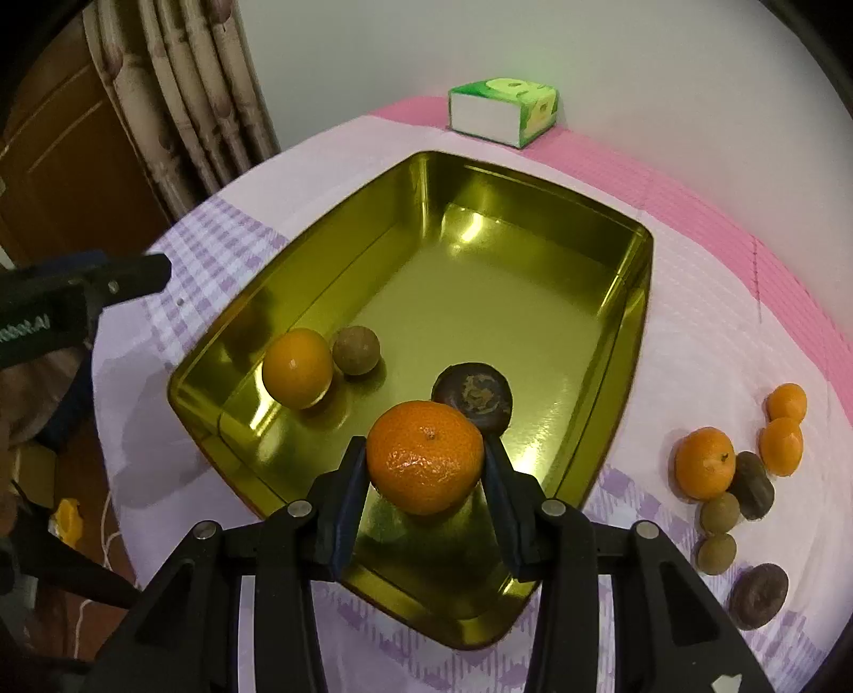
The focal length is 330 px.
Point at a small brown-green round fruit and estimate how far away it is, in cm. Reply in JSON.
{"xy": [356, 345], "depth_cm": 15.8}
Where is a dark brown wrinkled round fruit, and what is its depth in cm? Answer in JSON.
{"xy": [472, 388], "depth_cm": 14.0}
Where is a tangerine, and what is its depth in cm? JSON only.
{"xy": [425, 451], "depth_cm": 10.1}
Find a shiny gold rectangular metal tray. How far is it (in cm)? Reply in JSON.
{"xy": [457, 258], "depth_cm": 20.9}
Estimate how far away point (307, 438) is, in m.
0.156
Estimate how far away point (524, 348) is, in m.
0.174
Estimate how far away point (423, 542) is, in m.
0.129
